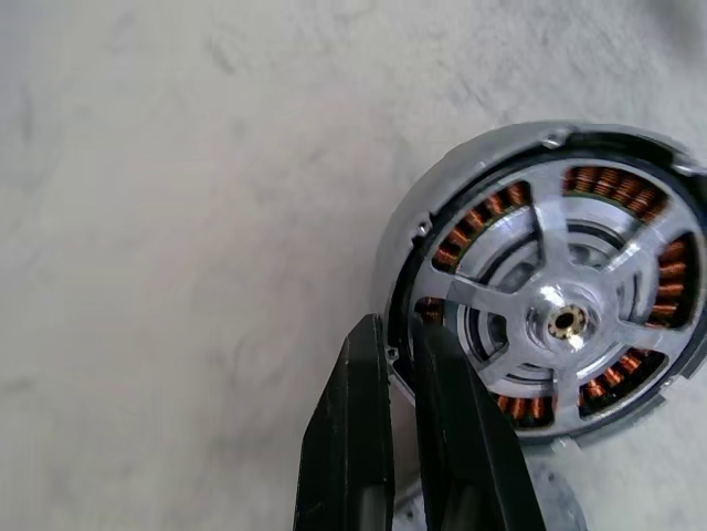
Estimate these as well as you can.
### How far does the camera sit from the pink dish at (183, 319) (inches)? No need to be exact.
I can't spot any pink dish.

